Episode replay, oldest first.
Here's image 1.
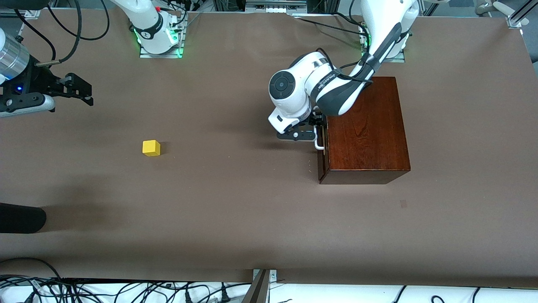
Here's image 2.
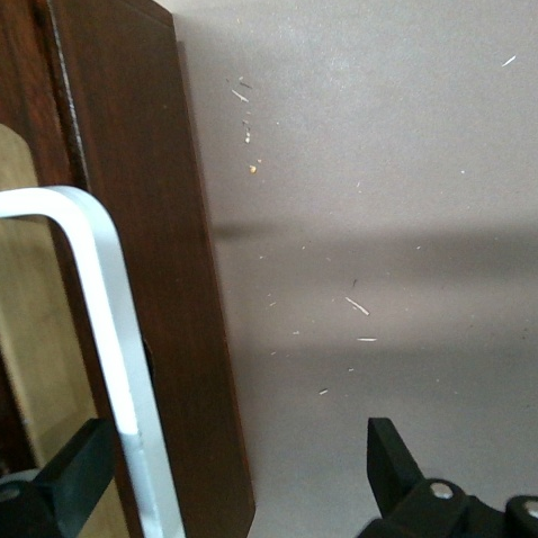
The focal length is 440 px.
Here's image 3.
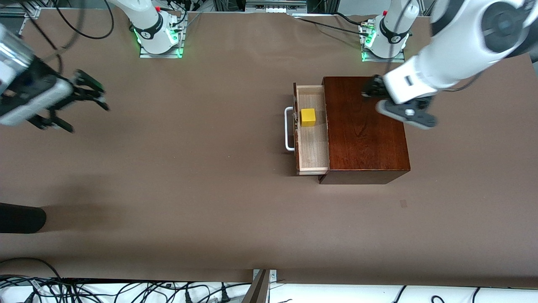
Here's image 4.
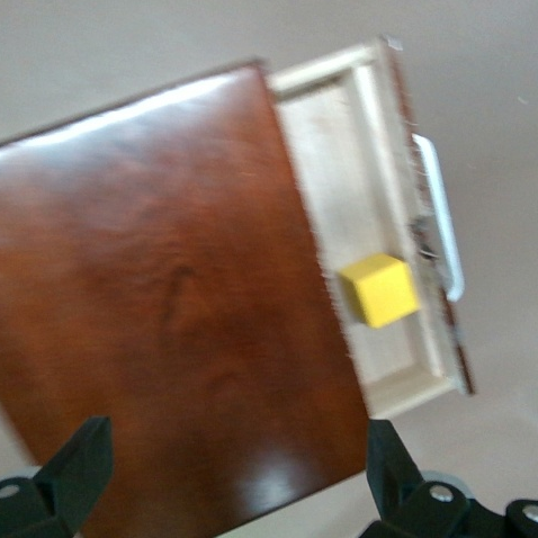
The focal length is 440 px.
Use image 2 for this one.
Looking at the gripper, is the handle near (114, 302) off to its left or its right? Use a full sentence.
Horizontally, the handle near (114, 302) is offset from the gripper to the left.
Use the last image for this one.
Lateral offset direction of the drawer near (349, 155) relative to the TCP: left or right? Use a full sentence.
The drawer near (349, 155) is positioned to the gripper's right.
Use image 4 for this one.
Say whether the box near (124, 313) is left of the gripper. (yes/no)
Yes
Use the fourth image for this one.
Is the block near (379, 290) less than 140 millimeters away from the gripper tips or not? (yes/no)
No
